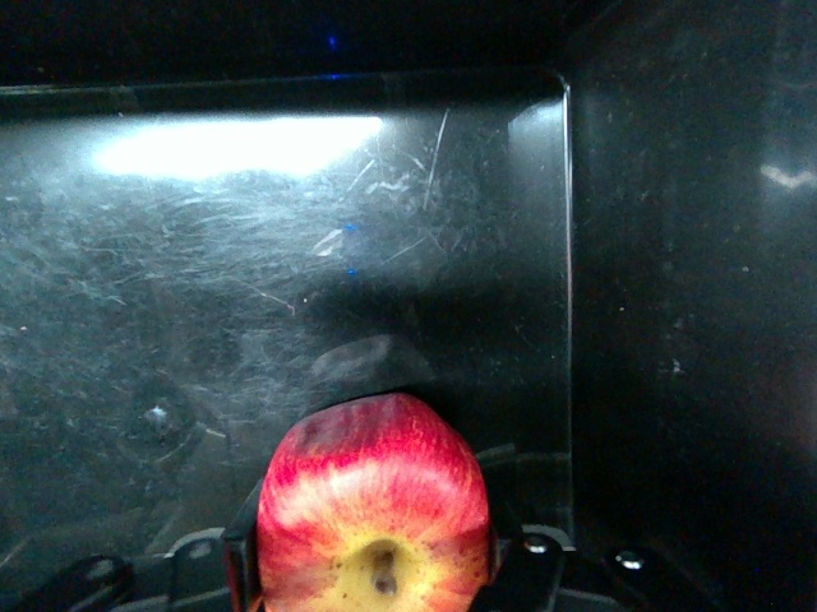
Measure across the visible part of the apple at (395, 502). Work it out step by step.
Physical span ≈ 6.0 cm
Endpoints: (259, 502), (487, 502)
Span in the image = 487 − 259 = 228 px
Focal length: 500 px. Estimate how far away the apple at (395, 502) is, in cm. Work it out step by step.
Distance from the camera = focal length × physical span / span in the image = 500 × 6.0 / 228 = 13.2 cm
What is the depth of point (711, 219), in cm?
10.9
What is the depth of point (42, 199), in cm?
15.5
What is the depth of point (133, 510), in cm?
17.9
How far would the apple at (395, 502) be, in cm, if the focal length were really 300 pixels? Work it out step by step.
Distance from the camera = focal length × physical span / span in the image = 300 × 6.0 / 228 = 7.9 cm
